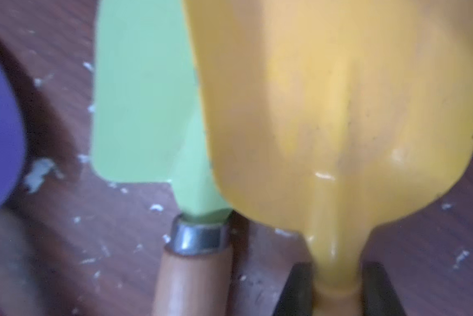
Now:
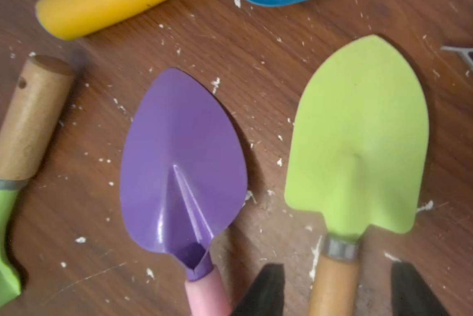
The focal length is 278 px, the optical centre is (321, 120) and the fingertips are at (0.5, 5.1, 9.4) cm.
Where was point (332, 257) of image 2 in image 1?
[181, 251]
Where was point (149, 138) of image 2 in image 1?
out of view
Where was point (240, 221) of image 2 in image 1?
[39, 208]
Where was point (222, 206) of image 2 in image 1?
out of view
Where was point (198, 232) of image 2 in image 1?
out of view
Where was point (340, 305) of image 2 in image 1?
out of view
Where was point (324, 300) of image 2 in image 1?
out of view
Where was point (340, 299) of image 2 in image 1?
out of view
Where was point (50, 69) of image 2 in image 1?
out of view
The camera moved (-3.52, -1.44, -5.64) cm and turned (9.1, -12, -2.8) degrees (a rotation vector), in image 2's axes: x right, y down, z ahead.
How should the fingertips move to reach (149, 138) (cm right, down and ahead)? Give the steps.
Match in image 1: out of view, so can't triangulate
Depth by eye ≈ 17.9 cm
Right of the camera = (x − centre x) × depth ÷ focal length = (149 − 321) × 17.9 ÷ 278 = -11.1 cm
Down from the camera = (y − centre y) × depth ÷ focal length = (138 − 120) × 17.9 ÷ 278 = 1.2 cm
Offset = (right, down, depth) − fingertips = (-11.1, 1.2, 17.9) − (0.5, 5.1, 9.4) = (-11.6, -3.9, 8.5) cm
Between the fingers? no
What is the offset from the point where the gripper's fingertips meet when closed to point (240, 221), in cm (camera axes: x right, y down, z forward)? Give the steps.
Match in image 1: (39, 208)
Lens distortion: small
Corrected for the turn = (39, 208) rotated by (-9.1, 12, 2.8) degrees = (122, 229)
Disparity in x = 122 − 240 = -118 px
Pixels from centre = 122 − 321 = -199 px
Depth = (focal length × move right − pixels from centre × move ahead) ÷ disparity = (278 × (-3.52) − (-199) × (-5.64)) ÷ (-118) = (-978.56 − 1122.36) ÷ (-118) = -2100.92 ÷ (-118) = 17.8 cm
Right of the camera ≈ -5.2 cm
Down from the camera ≈ 6.1 cm
Offset = (right, down, depth) − fingertips = (-5.2, 6.1, 17.8) − (0.5, 5.1, 9.4) = (-5.7, 1.0, 8.4) cm
Between the fingers? no
